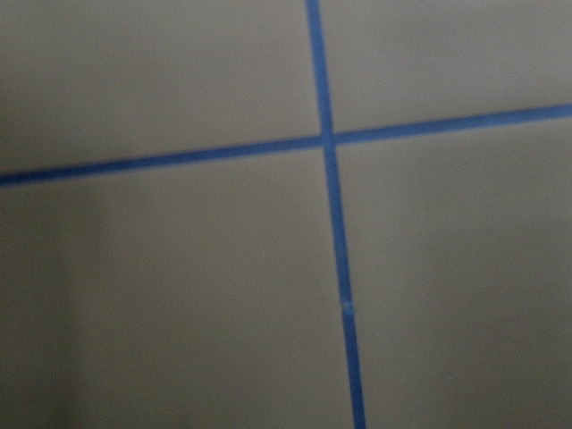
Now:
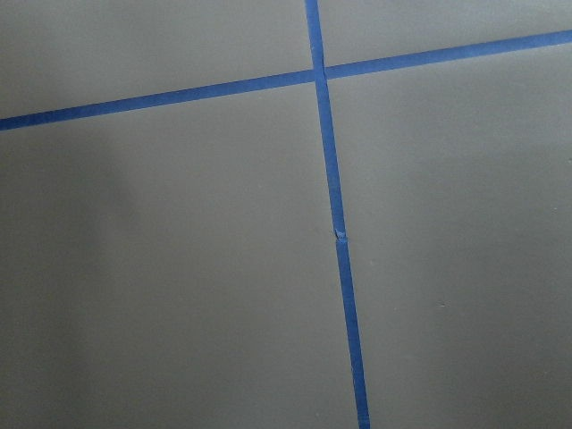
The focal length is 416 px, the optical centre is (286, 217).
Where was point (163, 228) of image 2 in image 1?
[161, 295]
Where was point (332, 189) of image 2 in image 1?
[339, 260]
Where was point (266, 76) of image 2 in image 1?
[271, 141]
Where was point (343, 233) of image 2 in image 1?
[350, 304]
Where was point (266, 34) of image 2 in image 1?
[271, 96]
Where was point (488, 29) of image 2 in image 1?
[508, 96]
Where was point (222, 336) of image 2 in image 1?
[222, 404]
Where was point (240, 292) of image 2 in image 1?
[242, 361]
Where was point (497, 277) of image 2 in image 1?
[506, 351]
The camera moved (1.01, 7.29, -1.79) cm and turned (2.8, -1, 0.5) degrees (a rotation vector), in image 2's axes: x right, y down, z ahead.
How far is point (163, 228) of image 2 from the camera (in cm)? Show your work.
Match in image 1: (161, 295)
Lens distortion: small
With the camera's turn undone = (161, 295) rotated by (-2.8, 1, -0.5) degrees = (168, 317)
Parallax in y = 317 - 228 = 89 px
Pixels from centre = 317 - 217 = 100 px
Depth = (focal length * move down - pixels from centre * move ahead) / parallax = (416 * 7.29 - 100 * (-1.79)) / 89 = (3032.64 - (-179)) / 89 = 3211.64 / 89 = 36.1 cm
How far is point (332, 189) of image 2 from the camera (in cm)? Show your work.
Match in image 1: (339, 260)
Lens distortion: small
With the camera's turn undone = (339, 260) rotated by (-2.8, 1, -0.5) degrees = (347, 280)
Parallax in y = 280 - 189 = 91 px
Pixels from centre = 280 - 217 = 63 px
Depth = (focal length * move down - pixels from centre * move ahead) / parallax = (416 * 7.29 - 63 * (-1.79)) / 91 = (3032.64 - (-112.77)) / 91 = 3145.41 / 91 = 34.6 cm
